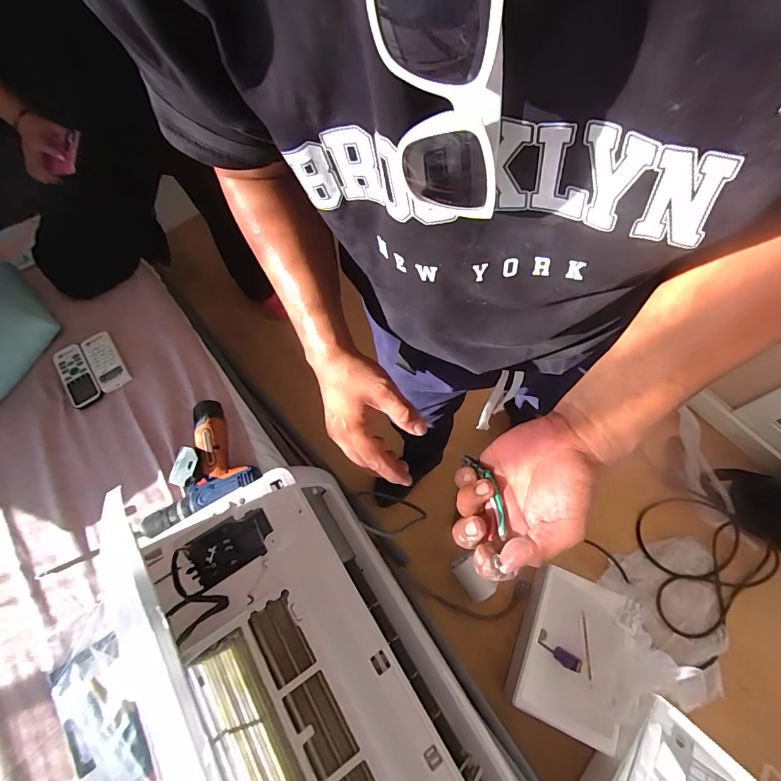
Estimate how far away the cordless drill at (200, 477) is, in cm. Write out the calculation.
Edge pixels: (140, 534), (258, 469)
Actual size across the line of sight ~ 23.8 cm
Size in the image = sqrt((258 - 140)**2 + (534 - 469)**2) = 135 px
Focal length ~ 410 px
Distance from the camera = focal length * actual size / size in the image = 410 * 23.8 / 135 = 72.3 cm
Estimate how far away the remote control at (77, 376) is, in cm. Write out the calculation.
Edge pixels: (62, 348), (89, 406)
Actual size across the line of sight ~ 12.2 cm
Size in the image = sqrt((89 - 62)**2 + (406 - 348)**2) = 64 px
Distance from the camera = focal length * actual size / size in the image = 410 * 12.2 / 64 = 78.2 cm
